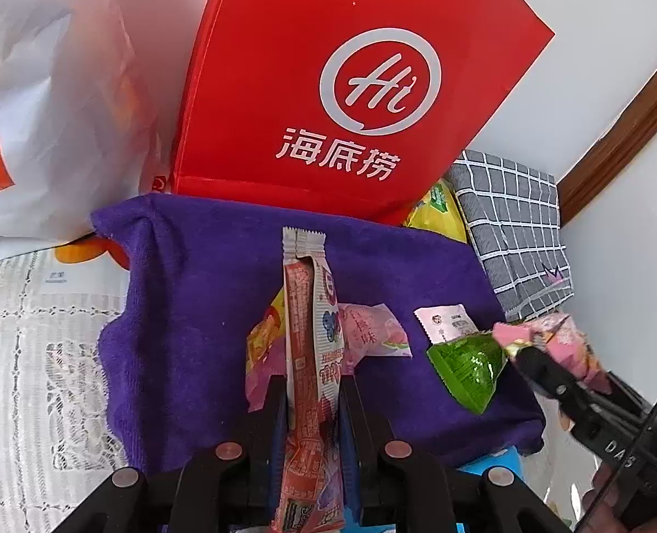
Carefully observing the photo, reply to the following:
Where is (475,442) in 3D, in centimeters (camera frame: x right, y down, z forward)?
(12.3, 14.0, 23.0)

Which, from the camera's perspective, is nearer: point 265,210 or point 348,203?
point 265,210

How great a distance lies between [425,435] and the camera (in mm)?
228

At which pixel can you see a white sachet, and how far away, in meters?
[445,324], 0.291 meters

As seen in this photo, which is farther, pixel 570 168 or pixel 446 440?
pixel 570 168

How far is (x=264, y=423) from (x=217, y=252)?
182mm

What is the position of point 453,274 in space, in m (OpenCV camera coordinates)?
(0.132, 0.006, 0.342)

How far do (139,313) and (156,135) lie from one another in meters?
0.154

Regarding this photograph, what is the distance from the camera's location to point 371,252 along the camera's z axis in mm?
310

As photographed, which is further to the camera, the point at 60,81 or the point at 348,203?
the point at 348,203

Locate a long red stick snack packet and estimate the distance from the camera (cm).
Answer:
[310, 373], 9.7 cm

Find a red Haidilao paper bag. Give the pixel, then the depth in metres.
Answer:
[344, 71], 0.181 metres

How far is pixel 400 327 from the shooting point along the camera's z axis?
259 mm

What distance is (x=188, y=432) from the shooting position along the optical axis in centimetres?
15.8

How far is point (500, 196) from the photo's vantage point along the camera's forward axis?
1.361 ft

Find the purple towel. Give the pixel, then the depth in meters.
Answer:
[205, 303], 0.217 meters

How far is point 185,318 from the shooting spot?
203 mm

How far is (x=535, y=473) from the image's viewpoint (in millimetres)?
255

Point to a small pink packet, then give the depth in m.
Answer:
(370, 337), 0.237 m

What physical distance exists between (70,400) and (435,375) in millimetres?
272

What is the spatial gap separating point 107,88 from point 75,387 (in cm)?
17.0

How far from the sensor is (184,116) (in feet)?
0.594

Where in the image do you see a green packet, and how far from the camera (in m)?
[471, 368], 0.251 m
